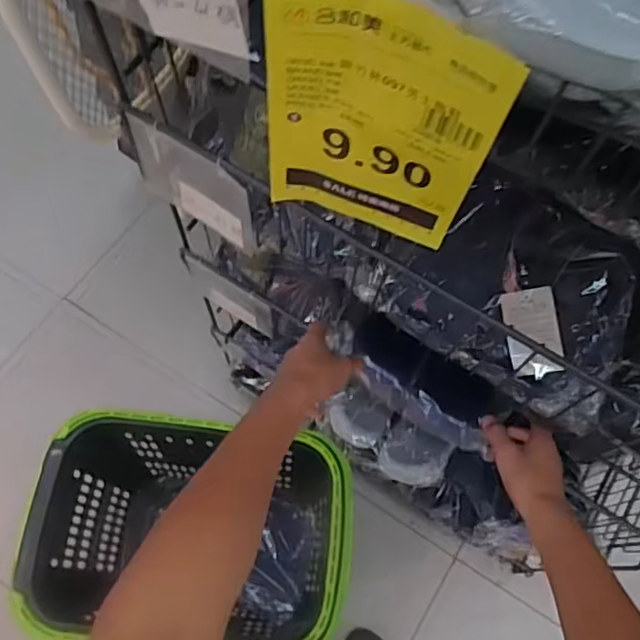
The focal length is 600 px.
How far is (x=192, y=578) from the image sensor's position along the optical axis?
1.192 ft

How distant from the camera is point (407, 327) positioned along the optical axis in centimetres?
62.5

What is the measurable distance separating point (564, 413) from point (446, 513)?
0.692 metres

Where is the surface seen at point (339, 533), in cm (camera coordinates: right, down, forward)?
(3.3, 36.1, 100.4)

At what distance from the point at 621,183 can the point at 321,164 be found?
0.799 ft

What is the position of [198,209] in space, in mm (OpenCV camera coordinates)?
(-133, -121, 659)

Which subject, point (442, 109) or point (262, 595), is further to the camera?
point (262, 595)

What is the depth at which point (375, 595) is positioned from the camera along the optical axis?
1.387 meters

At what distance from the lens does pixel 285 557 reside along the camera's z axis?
3.676 feet

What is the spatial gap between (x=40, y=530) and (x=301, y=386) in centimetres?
69.3

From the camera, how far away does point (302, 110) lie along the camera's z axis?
38.9cm

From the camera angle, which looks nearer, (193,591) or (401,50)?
(401,50)

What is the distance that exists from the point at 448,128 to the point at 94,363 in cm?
171.6

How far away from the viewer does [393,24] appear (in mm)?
309

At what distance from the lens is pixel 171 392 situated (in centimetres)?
193.9

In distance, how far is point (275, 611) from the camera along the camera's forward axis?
3.592 ft

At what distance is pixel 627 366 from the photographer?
585mm

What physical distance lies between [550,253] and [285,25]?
14.70 inches

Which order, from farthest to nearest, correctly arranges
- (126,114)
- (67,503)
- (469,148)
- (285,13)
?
(67,503) > (126,114) > (469,148) > (285,13)

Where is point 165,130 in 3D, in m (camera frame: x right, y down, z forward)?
(-0.148, -0.182, 0.582)

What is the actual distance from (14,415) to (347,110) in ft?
5.383

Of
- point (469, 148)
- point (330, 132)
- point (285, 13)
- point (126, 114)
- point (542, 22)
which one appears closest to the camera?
point (542, 22)

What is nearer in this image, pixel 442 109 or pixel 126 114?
pixel 442 109
